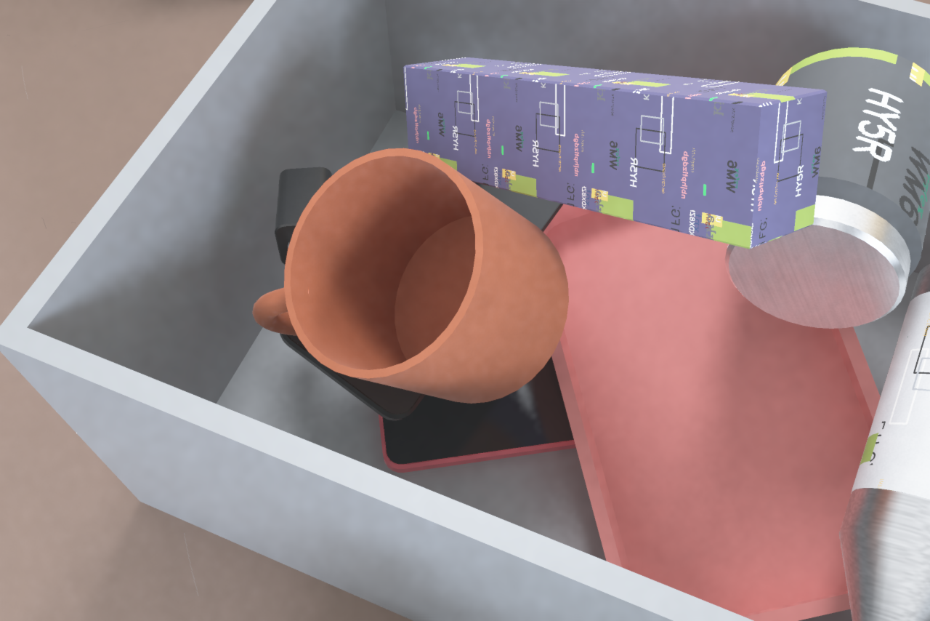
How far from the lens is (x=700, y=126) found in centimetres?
30.2

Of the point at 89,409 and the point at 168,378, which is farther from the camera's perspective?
the point at 168,378

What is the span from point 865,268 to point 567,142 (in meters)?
0.123

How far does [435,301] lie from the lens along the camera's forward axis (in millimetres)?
407

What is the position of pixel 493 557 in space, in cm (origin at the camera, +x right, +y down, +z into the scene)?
(0.9, 7.9, 29.3)

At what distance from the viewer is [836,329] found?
0.420 metres

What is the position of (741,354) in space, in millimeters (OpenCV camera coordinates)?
(135, 21, 446)

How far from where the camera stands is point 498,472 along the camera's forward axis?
47.2 cm

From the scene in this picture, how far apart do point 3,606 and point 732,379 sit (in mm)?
369

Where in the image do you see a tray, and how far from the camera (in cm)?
[708, 421], 44.3 cm

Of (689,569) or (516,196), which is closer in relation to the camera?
(689,569)

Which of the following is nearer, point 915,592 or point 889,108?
point 915,592

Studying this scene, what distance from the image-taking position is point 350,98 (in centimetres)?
52.6

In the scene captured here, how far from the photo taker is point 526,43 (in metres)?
0.508

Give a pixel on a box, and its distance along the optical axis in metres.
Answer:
[628, 142], 0.328 metres

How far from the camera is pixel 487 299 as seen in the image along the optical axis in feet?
1.051

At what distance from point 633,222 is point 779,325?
0.298ft

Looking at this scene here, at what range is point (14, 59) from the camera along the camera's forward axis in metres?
0.632

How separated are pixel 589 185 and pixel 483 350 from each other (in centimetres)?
7.5
